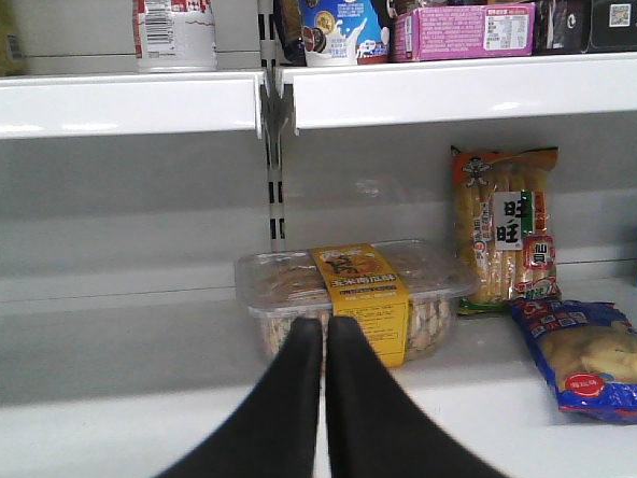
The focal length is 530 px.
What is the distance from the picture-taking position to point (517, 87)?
11.19 inches

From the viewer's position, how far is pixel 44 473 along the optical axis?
0.431 meters

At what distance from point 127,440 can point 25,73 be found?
1.320 feet

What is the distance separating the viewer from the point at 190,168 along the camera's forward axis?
65.9 cm

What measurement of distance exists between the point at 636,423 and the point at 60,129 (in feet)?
1.588

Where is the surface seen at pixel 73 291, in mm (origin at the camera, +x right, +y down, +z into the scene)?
(-316, 67, 699)

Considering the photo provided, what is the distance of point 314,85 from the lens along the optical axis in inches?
10.79

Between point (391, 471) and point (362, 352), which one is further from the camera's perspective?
point (362, 352)

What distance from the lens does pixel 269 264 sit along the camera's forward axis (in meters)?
0.597

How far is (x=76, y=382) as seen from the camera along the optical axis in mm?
548

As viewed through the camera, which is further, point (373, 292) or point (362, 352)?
point (373, 292)

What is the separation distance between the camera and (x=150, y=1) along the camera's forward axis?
0.324m

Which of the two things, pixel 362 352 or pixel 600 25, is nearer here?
pixel 362 352

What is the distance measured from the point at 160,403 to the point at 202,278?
22.4 centimetres

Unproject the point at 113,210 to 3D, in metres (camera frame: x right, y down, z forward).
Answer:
(-0.255, -0.036, 0.669)

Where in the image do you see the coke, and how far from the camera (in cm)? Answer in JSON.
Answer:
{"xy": [173, 26], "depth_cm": 32.7}

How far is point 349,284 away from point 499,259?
0.225 meters

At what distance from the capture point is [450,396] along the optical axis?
496mm
